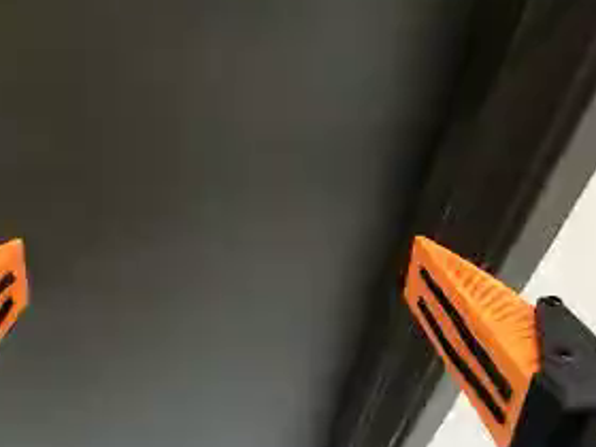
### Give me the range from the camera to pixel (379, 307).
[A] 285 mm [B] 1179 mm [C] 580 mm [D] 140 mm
[C]

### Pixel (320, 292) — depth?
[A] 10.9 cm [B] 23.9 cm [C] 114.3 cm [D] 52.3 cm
[D]

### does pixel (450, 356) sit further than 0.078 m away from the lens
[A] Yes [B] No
[A]

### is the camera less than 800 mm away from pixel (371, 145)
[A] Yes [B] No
[A]

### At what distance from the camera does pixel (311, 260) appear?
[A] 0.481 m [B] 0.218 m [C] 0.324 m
[A]

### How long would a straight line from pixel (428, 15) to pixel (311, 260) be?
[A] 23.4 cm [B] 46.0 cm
[A]

